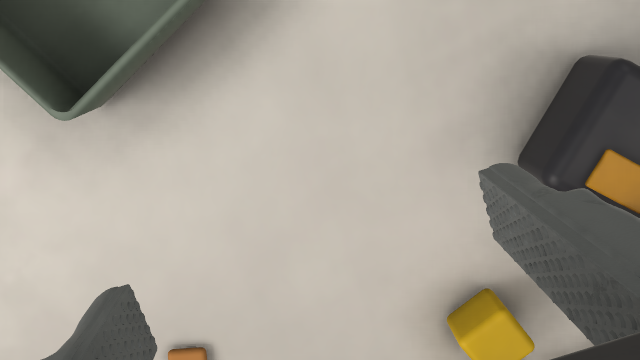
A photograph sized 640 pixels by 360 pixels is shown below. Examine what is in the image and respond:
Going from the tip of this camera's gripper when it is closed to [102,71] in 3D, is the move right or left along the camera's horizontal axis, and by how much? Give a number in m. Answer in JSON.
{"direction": "left", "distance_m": 0.106}

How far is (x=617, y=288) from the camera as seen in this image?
103mm

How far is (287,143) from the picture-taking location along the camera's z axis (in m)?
0.316

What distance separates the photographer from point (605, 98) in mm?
274

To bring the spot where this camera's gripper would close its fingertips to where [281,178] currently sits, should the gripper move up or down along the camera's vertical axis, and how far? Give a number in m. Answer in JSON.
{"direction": "up", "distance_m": 0.026}

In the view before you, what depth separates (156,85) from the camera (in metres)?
0.304

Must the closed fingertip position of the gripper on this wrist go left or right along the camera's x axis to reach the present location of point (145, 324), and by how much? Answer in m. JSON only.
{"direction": "left", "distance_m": 0.052}

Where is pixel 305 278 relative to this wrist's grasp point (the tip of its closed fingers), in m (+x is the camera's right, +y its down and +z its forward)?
(-0.006, 0.030, 0.152)

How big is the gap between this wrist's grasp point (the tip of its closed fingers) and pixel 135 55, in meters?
0.133

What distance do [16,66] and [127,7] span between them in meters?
0.059

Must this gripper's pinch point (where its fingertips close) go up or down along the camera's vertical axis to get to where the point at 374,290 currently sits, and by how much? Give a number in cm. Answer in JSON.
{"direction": "down", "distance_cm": 3.8}

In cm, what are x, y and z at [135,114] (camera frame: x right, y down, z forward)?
(-9.5, -3.4, 30.7)

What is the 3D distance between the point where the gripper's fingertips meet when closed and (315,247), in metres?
0.148

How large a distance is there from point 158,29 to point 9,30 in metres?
0.086

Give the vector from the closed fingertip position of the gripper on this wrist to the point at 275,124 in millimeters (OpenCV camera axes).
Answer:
(-21, -54, 129)

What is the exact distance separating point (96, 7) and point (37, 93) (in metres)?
0.057

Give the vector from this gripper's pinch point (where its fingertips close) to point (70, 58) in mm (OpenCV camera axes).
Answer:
(-121, -85, 110)

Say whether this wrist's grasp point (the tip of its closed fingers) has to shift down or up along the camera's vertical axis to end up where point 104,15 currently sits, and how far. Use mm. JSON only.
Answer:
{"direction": "up", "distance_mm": 105}

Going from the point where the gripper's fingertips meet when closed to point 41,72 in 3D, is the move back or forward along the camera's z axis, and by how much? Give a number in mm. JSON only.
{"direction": "forward", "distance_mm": 95}

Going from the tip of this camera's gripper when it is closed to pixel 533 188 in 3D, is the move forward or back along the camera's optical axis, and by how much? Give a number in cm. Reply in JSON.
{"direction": "back", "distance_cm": 3.3}
